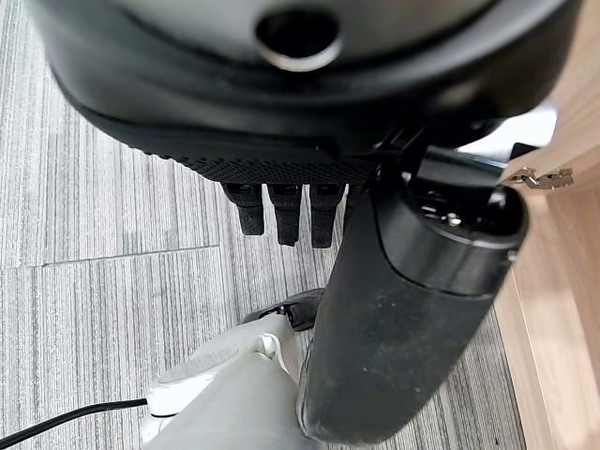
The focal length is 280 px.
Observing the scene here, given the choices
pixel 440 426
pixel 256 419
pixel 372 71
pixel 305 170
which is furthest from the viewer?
pixel 440 426

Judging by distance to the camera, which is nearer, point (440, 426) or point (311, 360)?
point (311, 360)

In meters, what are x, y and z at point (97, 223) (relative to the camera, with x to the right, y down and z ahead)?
(-0.405, -0.022, 0.533)

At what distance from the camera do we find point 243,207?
145 mm

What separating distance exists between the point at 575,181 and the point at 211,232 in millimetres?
609

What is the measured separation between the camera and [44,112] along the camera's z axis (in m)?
0.567

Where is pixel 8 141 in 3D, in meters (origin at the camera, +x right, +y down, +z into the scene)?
(-0.600, -0.185, 0.550)

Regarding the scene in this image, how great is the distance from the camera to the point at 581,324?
458mm

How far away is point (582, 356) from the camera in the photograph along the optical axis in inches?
17.74

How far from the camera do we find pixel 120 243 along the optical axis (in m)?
0.530

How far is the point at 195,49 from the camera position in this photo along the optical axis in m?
0.045

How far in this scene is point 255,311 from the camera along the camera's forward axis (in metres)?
0.517

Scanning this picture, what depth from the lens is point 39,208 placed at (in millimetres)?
530

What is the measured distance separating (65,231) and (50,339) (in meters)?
0.193

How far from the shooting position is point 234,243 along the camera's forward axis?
0.540 meters

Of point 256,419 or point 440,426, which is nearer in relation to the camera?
point 256,419

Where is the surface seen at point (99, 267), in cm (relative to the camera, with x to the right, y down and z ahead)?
(-38.9, 5.9, 51.9)

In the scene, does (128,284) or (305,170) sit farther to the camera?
(128,284)

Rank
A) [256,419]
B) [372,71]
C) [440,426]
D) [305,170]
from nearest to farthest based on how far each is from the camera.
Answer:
[372,71] < [305,170] < [256,419] < [440,426]

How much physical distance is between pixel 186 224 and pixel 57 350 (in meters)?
0.302

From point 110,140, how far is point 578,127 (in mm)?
747

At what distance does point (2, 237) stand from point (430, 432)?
845 mm

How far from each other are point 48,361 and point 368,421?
0.643 meters
